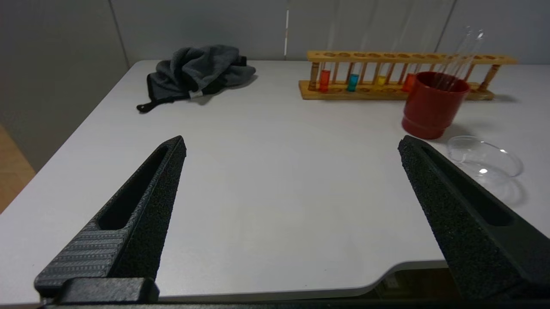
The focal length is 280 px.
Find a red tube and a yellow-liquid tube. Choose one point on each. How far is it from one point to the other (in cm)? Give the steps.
Red tube: at (324, 80), depth ≈ 54.1 cm
Yellow-liquid tube: at (381, 80), depth ≈ 56.5 cm
Offset across the image ≈ 12.1 cm
Depth offset = 56.5 − 54.1 = 2.4 cm
Straight-line distance = √(offset across the image² + depth offset²) = √(12.1² + 2.4²) = 12.3 cm
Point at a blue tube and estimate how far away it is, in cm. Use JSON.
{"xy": [352, 81], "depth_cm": 54.6}
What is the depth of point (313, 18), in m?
0.671
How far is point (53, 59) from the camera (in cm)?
72.7
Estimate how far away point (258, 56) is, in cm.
72.5
